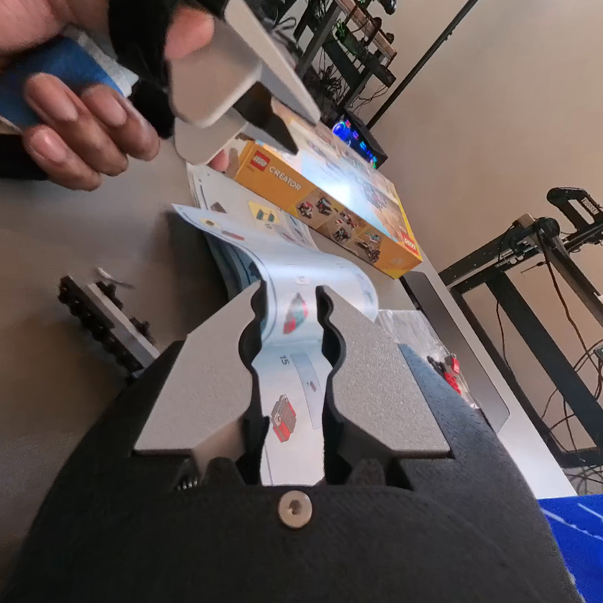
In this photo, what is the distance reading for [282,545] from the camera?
44mm

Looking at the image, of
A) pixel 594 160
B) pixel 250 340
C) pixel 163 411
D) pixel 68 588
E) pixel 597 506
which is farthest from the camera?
pixel 594 160

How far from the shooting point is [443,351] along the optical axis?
391 mm

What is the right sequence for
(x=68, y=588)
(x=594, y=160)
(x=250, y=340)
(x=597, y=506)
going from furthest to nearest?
(x=594, y=160) > (x=597, y=506) > (x=250, y=340) > (x=68, y=588)

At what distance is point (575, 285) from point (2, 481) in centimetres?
160.3

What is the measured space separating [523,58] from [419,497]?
3095mm

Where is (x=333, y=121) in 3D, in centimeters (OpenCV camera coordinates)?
(27.3, -155.2, 255.5)

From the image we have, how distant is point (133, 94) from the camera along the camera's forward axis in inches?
6.70

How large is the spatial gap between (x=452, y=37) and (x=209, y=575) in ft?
11.265

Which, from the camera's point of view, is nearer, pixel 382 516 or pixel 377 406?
pixel 382 516

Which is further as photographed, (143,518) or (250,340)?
(250,340)

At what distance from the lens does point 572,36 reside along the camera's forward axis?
193.4 centimetres

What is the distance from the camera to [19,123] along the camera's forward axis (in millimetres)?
130

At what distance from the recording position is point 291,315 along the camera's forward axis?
167 mm

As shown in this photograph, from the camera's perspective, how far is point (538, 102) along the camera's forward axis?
206.5 cm

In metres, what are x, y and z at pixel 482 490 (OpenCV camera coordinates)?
(0.036, 0.038, 0.057)

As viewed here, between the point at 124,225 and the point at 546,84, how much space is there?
2916mm

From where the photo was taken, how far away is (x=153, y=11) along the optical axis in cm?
12.0

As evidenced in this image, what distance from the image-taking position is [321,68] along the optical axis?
104.06 inches

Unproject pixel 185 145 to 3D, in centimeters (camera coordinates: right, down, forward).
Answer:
(-7.3, -9.7, 18.2)

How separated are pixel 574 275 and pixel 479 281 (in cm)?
81.3

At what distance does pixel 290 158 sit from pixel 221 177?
72mm

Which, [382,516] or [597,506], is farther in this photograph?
[597,506]
